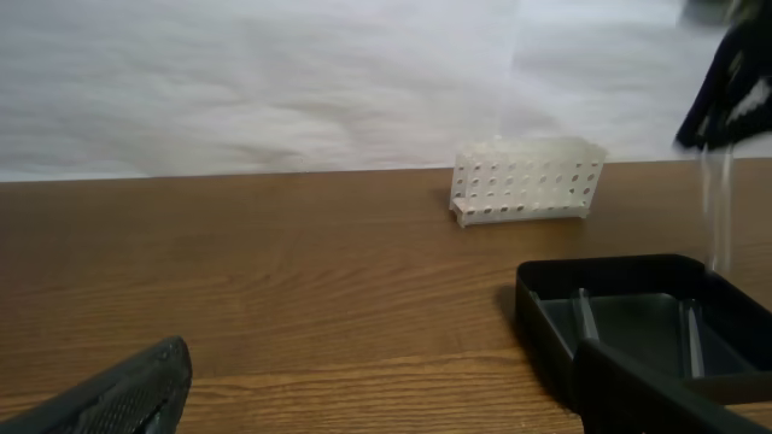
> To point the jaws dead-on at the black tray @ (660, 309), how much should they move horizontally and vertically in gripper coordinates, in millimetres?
The gripper should go 257mm to the right and 162mm down.
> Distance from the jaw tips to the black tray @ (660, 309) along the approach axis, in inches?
Estimated 8.8in.
